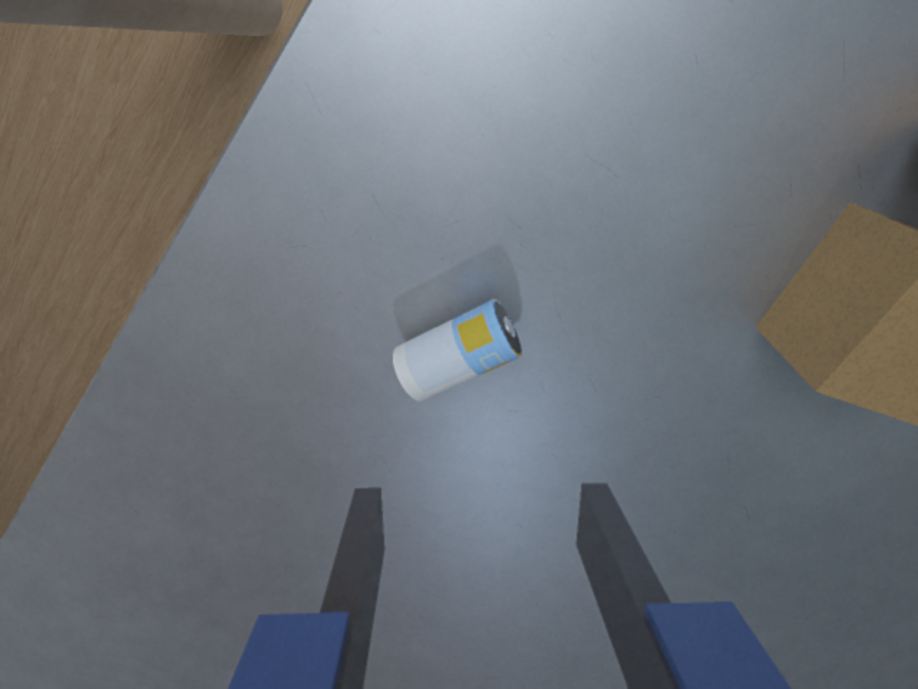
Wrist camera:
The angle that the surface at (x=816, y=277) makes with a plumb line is 0°.
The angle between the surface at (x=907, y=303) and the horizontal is 2°.
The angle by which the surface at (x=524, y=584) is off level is 0°.
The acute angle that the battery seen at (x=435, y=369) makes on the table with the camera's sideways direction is 30°.
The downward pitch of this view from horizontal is 59°.
